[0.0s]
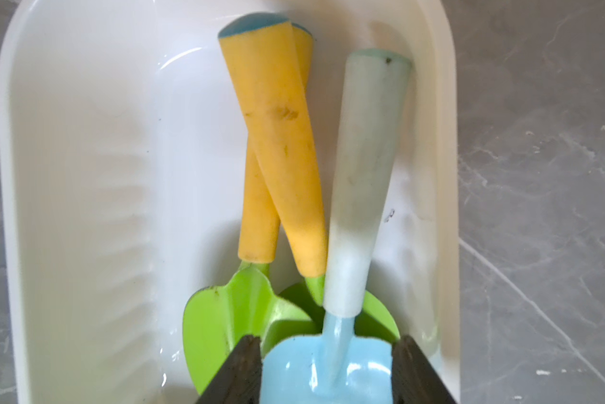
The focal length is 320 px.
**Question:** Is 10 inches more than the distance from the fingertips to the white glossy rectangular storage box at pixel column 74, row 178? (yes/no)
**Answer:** yes

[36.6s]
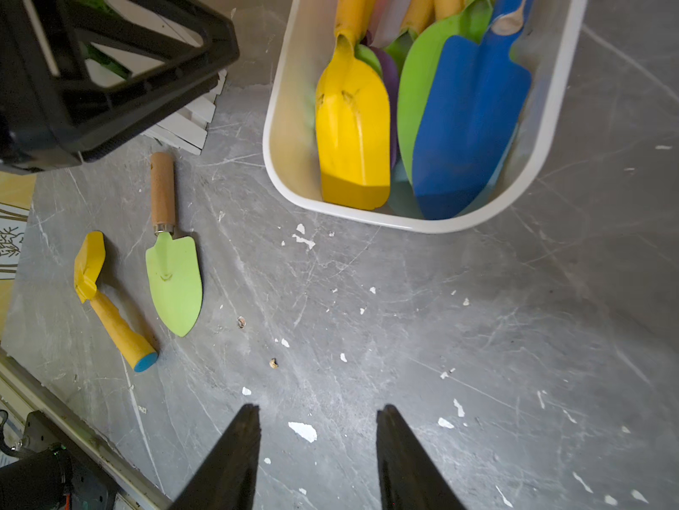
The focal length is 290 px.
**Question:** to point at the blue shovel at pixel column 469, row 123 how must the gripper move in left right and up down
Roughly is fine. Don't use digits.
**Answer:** right four inches; up three inches

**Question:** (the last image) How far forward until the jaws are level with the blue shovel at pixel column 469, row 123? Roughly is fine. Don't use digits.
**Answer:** five inches

